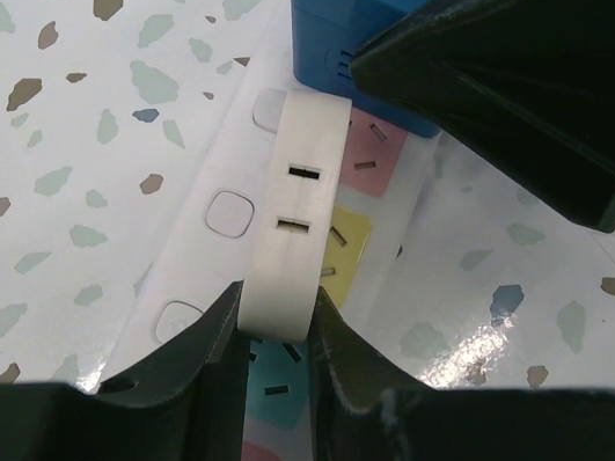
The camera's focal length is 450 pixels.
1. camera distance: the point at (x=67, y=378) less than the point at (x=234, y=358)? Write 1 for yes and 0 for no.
0
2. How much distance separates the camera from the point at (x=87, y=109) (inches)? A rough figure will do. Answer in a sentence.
Seen from the camera, the point at (x=87, y=109) lies at a depth of 8 in.
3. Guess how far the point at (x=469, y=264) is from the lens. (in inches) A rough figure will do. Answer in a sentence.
The z-distance from the camera to the point at (x=469, y=264) is 7 in.
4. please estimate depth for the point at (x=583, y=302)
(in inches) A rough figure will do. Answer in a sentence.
The camera is separated from the point at (x=583, y=302) by 7 in.
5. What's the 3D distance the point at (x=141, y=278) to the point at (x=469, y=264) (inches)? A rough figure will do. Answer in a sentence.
In the real scene, the point at (x=141, y=278) and the point at (x=469, y=264) are separated by 5 in, point to point.
